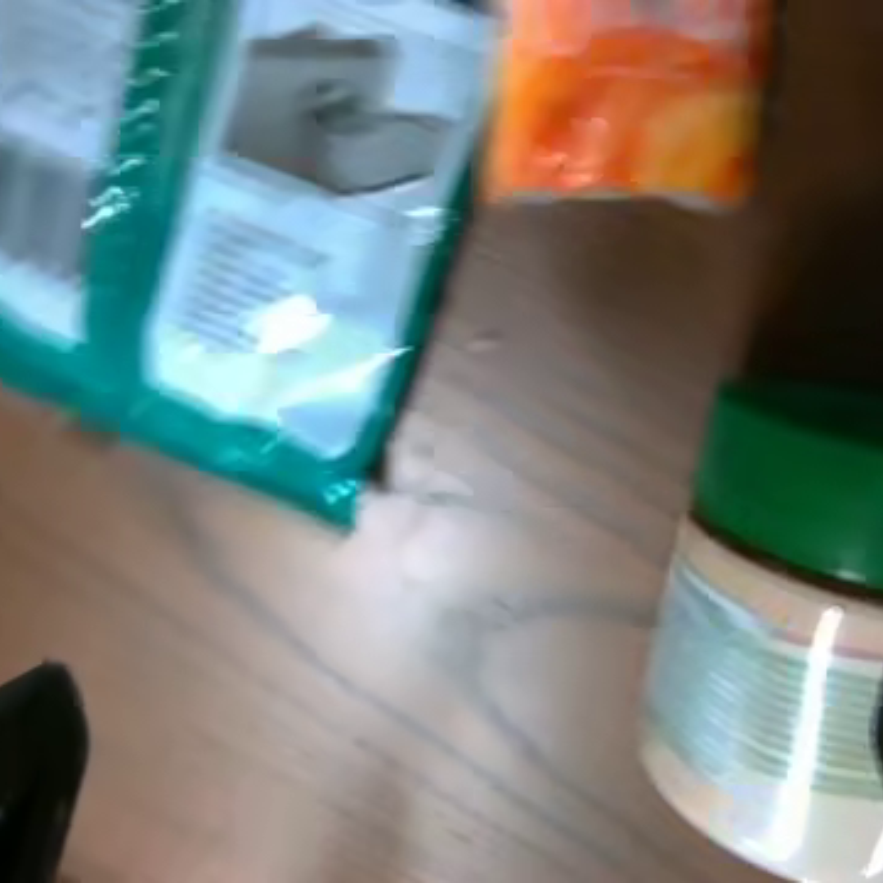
The gripper is lined up with the orange box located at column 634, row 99 once it moves 1 inch to the right and 3 inches up.
The along-axis distance from the fingertips to the green packet works out to 5 inches.
The jar sits 3 inches from the gripper's fingertips.
Counting only the direction the gripper points, the orange box is ahead of the jaw tips by 3 inches.
Seen from the wrist camera, the green packet is offset from the fingertips by 3 inches to the left.
In the wrist camera frame, the gripper points at the green packet by going up.
